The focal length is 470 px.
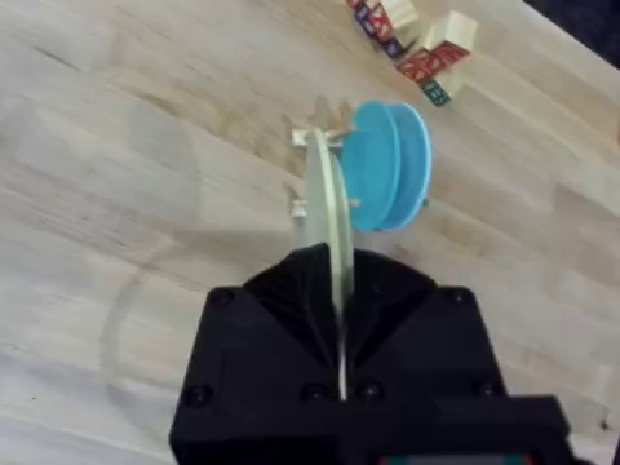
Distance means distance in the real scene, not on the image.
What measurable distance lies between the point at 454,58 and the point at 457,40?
0.025 m

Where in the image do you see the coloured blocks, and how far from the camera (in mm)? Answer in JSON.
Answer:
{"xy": [415, 38], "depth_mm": 468}

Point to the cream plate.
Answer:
(331, 221)

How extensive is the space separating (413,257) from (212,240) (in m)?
0.209

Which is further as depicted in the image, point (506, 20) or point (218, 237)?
point (506, 20)

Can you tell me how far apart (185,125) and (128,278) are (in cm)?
14.5

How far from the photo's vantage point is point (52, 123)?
406mm

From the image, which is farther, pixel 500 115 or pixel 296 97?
pixel 500 115

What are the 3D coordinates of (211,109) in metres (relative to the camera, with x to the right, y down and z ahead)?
(-0.091, -0.115, 0.443)

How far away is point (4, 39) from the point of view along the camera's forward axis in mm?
398

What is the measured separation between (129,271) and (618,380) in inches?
23.06

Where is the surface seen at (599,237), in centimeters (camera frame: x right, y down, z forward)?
(36.4, 0.6, 57.4)

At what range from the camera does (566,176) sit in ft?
1.838

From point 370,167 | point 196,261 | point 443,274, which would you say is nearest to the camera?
point 370,167

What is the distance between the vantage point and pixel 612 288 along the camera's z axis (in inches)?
22.72

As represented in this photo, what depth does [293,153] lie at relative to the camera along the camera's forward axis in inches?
18.27

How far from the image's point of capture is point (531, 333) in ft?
1.773

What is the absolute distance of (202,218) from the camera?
439 mm

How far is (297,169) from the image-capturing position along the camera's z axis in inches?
18.29
